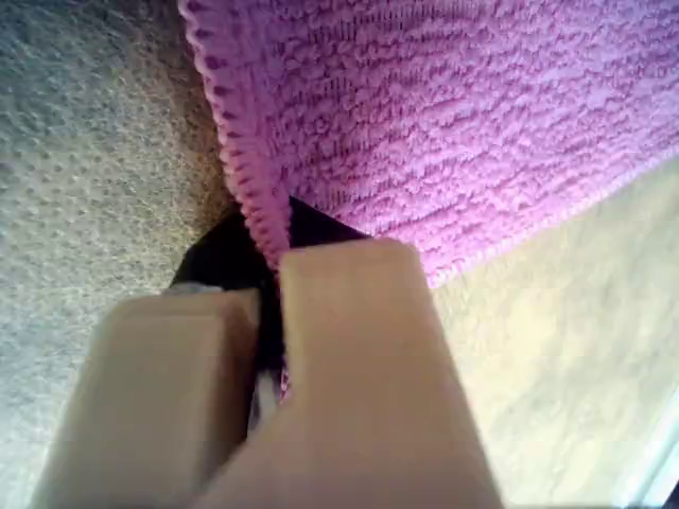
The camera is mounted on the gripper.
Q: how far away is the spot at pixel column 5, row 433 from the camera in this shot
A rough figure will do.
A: around 3 in
